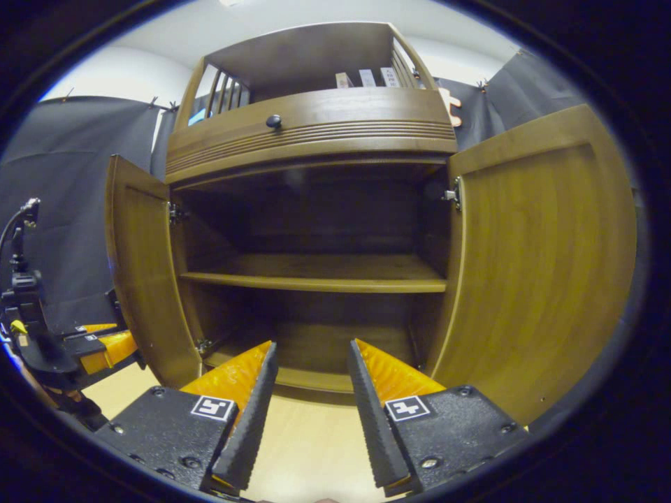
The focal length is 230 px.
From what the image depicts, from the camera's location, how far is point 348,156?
1.063 ft

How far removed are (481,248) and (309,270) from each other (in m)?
0.319

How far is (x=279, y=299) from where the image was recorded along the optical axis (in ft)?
2.604

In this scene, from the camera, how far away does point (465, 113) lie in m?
0.813

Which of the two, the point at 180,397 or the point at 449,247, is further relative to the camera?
the point at 449,247

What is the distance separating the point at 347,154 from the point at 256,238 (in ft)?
1.689

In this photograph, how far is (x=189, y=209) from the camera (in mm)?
453

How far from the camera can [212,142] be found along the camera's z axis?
35.4 cm

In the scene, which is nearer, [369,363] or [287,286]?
[369,363]

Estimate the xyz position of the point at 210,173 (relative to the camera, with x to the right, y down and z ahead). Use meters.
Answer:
(-0.238, -0.176, 0.364)

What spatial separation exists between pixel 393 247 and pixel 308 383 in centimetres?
50.7

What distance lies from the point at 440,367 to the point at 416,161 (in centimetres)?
39.6

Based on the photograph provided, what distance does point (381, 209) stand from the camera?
673 mm

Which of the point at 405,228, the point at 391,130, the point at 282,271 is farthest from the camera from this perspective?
the point at 405,228

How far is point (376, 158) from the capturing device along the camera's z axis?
0.319m

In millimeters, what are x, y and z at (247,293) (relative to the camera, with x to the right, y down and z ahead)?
(-327, 177, 780)

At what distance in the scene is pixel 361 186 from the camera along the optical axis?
66.2cm
